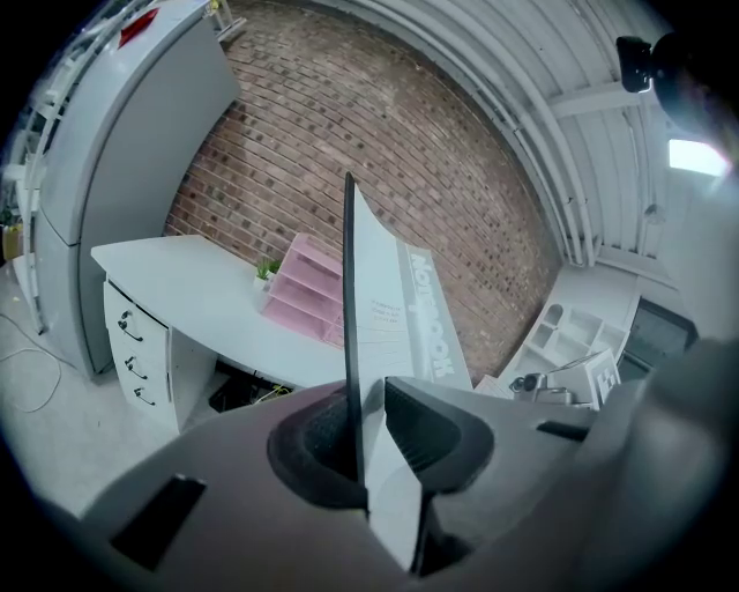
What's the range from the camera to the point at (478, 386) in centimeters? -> Around 149.7 cm.
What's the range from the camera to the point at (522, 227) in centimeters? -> Around 119.6 cm.
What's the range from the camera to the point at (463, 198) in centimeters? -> Around 97.0 cm.
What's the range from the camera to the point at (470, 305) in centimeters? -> Around 127.4 cm.
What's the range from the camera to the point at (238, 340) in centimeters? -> Around 36.1 cm.
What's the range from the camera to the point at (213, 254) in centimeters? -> Around 59.8 cm.
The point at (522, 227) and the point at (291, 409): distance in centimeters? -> Around 187.8 cm.
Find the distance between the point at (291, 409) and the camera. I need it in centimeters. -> Around 6.6 cm.
